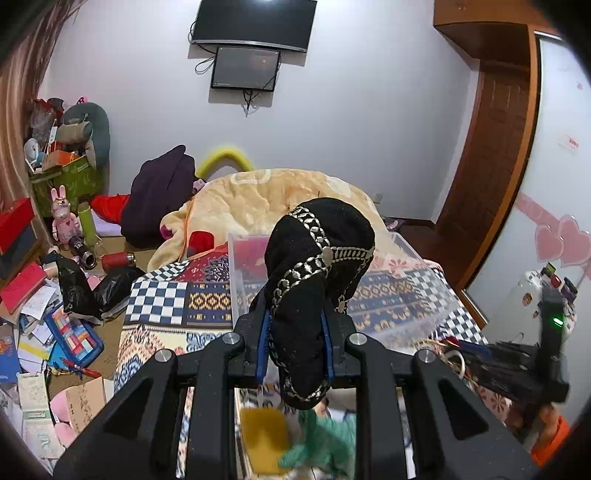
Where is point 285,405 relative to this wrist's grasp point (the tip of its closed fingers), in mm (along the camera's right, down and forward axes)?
(-10, 128, 47)

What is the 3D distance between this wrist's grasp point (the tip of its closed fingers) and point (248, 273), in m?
0.18

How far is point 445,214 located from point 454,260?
530 mm

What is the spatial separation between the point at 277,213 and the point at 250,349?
2.253 ft

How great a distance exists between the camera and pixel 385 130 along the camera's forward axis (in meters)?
1.56

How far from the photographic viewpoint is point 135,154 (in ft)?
3.96

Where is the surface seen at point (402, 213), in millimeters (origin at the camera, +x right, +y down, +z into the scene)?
(1063, -252, 2092)

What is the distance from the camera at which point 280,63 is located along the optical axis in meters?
1.14

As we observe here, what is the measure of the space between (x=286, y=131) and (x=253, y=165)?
0.33m

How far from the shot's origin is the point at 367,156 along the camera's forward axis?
1.66 meters

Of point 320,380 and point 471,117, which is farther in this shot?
point 471,117

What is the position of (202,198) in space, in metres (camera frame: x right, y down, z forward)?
(-0.320, -0.136, 0.727)

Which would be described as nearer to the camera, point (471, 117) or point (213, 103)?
point (213, 103)

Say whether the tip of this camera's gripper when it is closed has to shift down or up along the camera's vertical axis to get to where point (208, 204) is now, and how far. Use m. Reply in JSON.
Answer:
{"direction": "up", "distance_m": 0.149}

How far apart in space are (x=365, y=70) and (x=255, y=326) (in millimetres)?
1784

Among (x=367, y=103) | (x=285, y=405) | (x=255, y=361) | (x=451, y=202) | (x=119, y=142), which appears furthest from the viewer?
(x=451, y=202)

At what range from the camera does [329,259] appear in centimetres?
9.7

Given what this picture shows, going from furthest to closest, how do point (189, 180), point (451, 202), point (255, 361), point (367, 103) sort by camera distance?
1. point (451, 202)
2. point (367, 103)
3. point (189, 180)
4. point (255, 361)

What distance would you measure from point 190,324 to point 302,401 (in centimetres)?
21.0

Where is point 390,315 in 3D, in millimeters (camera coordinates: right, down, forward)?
(134, 109, 290)

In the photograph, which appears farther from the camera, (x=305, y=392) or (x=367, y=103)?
(x=367, y=103)

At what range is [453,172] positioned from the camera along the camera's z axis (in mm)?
1872

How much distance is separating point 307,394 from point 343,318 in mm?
36

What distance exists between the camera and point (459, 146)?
173.7 centimetres

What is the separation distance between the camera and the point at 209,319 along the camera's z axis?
249mm

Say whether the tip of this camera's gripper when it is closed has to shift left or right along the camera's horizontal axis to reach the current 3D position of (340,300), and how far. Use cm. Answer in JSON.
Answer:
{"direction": "right", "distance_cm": 2.5}

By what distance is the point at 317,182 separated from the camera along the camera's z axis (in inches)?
33.41
